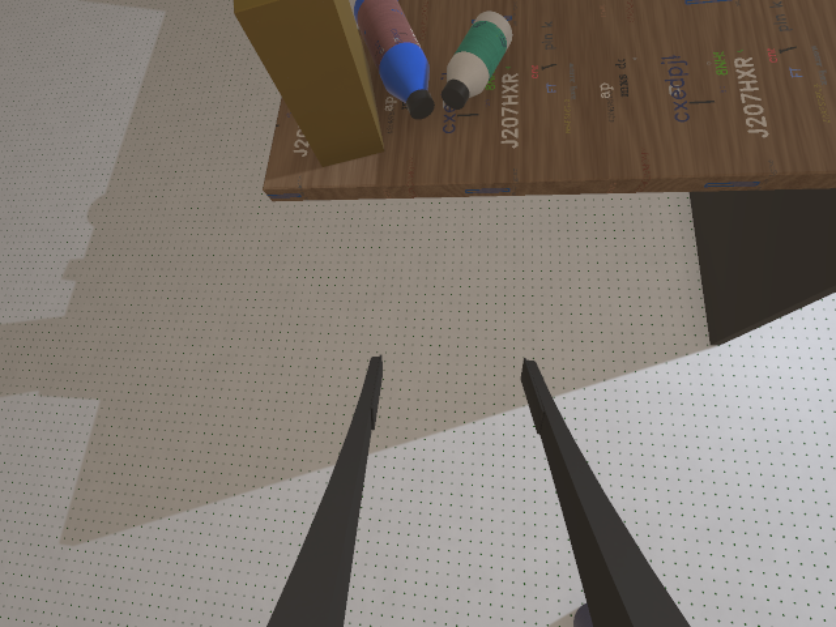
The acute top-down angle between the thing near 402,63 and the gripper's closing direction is 69°.
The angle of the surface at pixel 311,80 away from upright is 0°.
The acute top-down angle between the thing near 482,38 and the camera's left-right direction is 62°.
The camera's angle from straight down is 20°.
